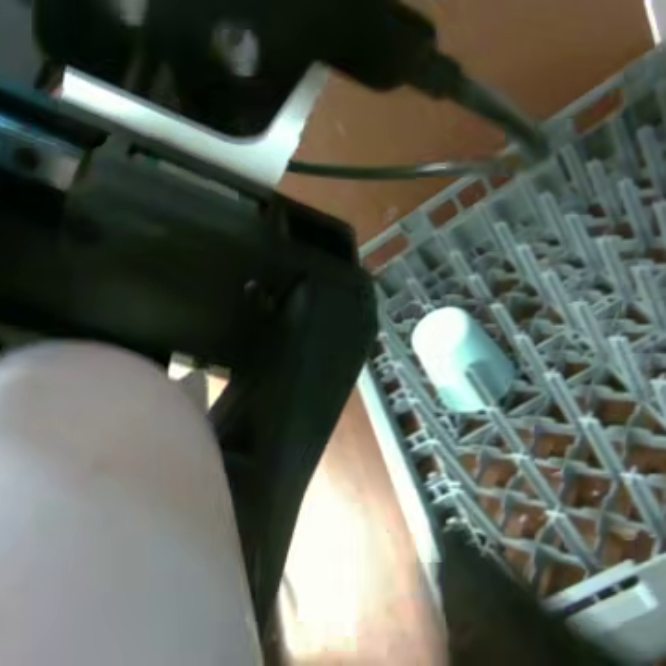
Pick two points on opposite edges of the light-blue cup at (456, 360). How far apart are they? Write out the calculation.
Real size ~ 6.5 cm
Opposite edges: (431, 380), (488, 337)
Size in pixels = sqrt((488 - 431)**2 + (380 - 337)**2) = 71 px
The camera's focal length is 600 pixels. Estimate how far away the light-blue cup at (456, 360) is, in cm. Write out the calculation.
Depth = focal length * real size / size in pixels = 600 * 6.5 / 71 = 54.9 cm
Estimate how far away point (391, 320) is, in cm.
74.5
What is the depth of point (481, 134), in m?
0.840
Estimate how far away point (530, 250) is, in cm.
66.1
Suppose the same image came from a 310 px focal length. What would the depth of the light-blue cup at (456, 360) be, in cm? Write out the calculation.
Depth = focal length * real size / size in pixels = 310 * 6.5 / 71 = 28.4 cm
